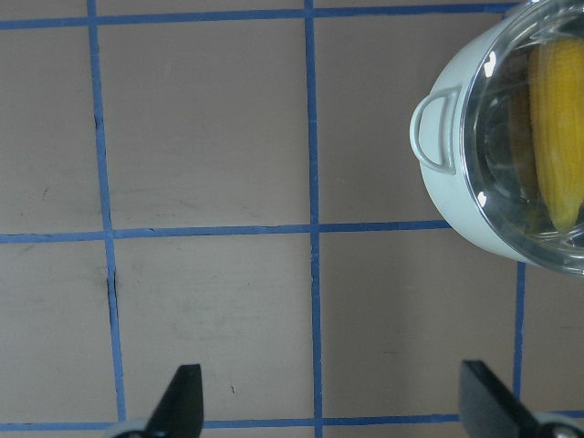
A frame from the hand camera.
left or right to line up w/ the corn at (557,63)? My answer: right.
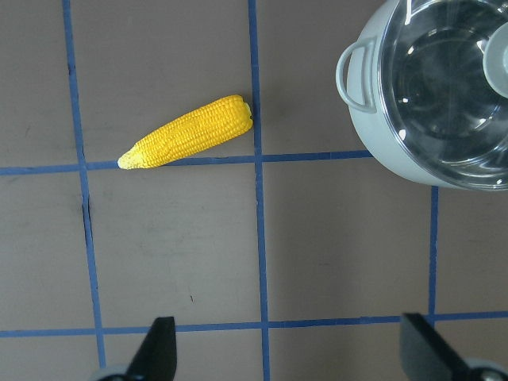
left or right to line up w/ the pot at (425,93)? My answer: right.
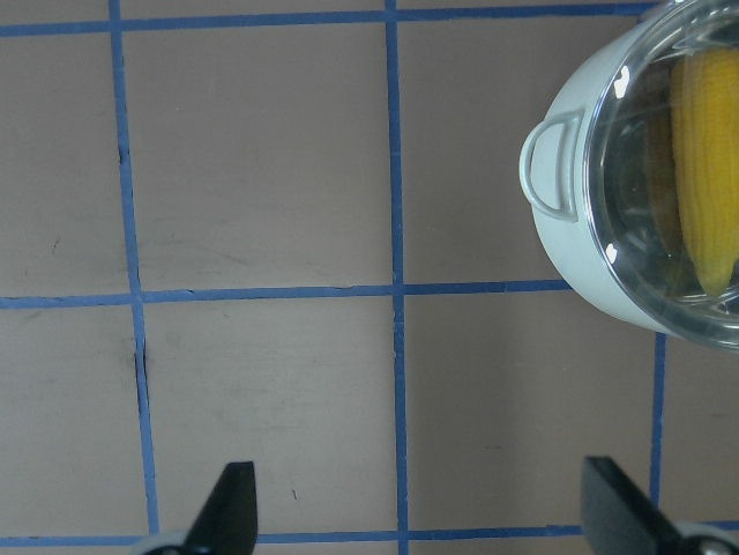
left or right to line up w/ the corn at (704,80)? My answer: right.
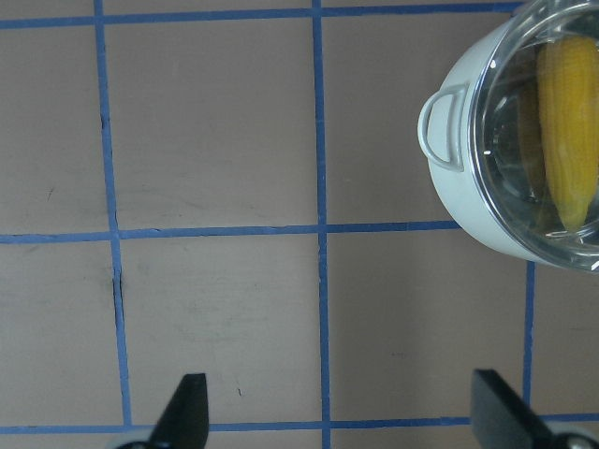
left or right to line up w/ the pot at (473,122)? My answer: right.
